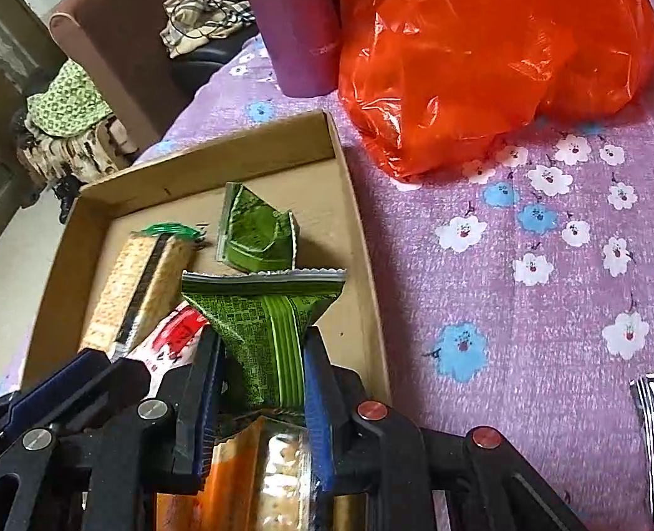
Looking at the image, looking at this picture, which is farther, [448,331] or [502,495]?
[448,331]

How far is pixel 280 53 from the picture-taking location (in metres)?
0.267

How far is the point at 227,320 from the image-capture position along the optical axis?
11.1cm

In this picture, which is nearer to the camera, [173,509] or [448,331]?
[173,509]

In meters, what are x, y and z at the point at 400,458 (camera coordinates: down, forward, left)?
(0.038, 0.069, -0.016)

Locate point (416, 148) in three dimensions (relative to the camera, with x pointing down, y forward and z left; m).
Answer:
(-0.063, 0.202, -0.051)

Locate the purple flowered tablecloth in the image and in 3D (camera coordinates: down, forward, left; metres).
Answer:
(543, 280), at (0.009, 0.167, -0.108)

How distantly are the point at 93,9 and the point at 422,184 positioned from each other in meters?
1.182

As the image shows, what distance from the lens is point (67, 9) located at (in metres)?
0.742

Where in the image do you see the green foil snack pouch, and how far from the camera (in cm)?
[269,324], 11.3 cm

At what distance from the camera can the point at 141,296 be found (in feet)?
0.648

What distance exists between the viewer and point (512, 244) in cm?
18.1

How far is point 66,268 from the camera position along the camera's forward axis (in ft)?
0.752

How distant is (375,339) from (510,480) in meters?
0.092

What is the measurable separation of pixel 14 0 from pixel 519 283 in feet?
11.530

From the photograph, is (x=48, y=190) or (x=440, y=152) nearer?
(x=440, y=152)

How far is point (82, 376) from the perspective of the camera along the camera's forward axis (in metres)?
0.133

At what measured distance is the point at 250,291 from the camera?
11.8 centimetres

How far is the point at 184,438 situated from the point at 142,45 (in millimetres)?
1333
